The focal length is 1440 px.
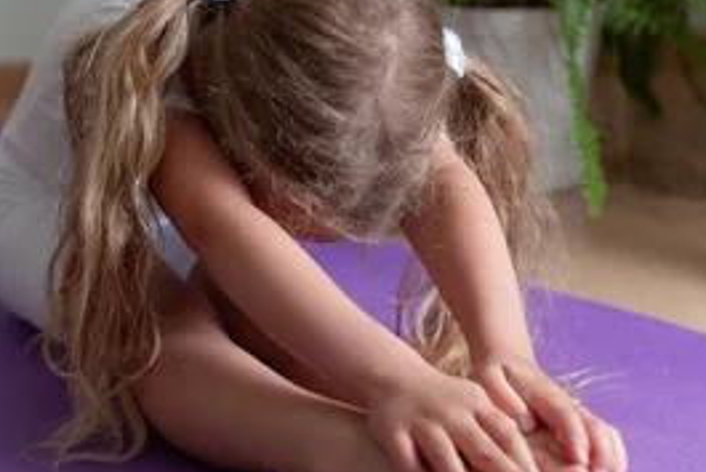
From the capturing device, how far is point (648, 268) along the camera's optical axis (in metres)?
1.51

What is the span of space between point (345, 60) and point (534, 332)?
1.34 ft

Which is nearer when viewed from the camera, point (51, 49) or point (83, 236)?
point (83, 236)

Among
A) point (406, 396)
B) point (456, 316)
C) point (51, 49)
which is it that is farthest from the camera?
point (51, 49)

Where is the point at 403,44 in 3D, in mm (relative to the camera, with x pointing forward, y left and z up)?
(988, -35, 132)

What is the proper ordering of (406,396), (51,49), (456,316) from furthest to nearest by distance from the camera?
(51,49), (456,316), (406,396)

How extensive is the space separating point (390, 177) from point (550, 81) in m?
0.76

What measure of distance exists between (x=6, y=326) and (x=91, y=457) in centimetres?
31

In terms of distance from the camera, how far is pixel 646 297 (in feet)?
4.68

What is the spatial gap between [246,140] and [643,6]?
779 mm

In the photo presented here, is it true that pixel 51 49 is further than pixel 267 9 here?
Yes

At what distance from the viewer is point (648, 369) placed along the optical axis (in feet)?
3.99

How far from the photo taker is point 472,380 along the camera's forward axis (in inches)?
36.6

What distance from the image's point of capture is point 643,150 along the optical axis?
196 centimetres

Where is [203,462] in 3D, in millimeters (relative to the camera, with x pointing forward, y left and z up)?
(1022, 106, -160)

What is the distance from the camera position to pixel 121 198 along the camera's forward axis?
100 cm

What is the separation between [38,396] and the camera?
114 centimetres

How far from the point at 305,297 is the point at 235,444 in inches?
4.7

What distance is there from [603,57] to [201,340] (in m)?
0.99

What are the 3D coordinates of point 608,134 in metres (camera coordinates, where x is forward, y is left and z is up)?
(1.89, -0.33, 0.13)

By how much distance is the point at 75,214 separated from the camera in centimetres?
100

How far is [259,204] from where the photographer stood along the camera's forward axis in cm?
102
